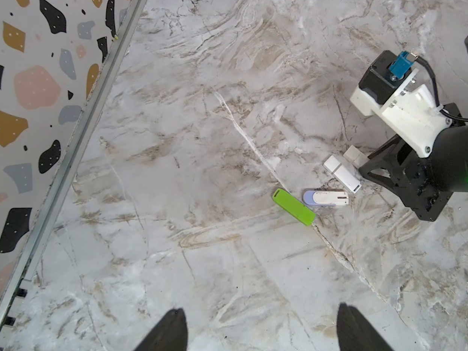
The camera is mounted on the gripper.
**Question:** In the left-right direction, how far is the lime-green usb flash drive at (x=283, y=199) from the fingers? No need to be exact.
**Answer:** 26 mm right

**Question:** I need the approach-axis distance from the fingertips to the lime-green usb flash drive at (x=283, y=199). No need to be exact.
**Answer:** 211 mm

